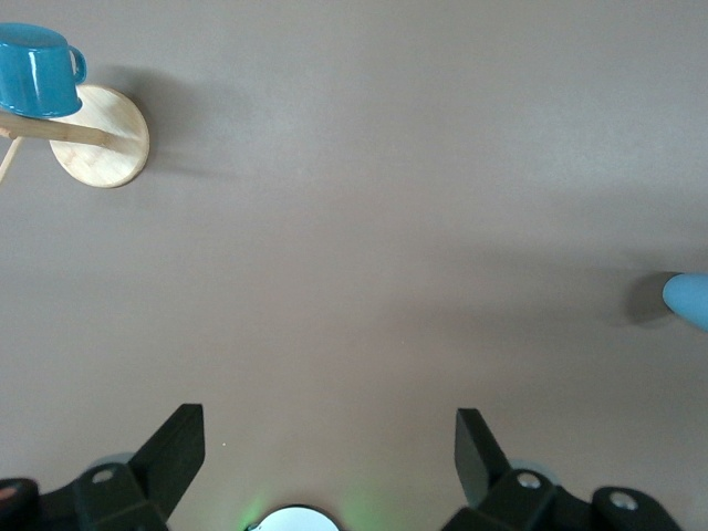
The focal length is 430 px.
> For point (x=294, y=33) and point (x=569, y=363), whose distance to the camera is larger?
point (x=569, y=363)
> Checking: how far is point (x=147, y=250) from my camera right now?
60.4 cm
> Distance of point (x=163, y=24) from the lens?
54.2 cm
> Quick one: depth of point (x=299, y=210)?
58.8 cm
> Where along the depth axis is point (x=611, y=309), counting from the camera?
60.9 cm
